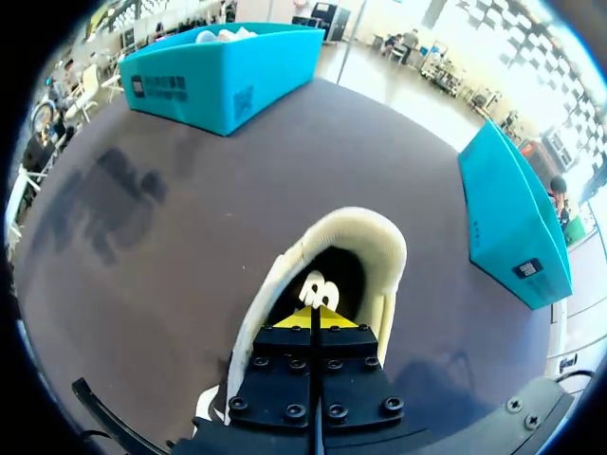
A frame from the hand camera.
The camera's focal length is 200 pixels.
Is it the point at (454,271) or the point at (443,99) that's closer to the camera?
point at (454,271)
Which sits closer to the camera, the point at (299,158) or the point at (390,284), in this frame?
point at (390,284)
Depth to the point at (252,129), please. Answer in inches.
10.2
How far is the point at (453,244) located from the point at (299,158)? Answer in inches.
10.0
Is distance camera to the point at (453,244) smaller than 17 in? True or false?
true
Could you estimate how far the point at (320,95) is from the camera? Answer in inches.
13.7
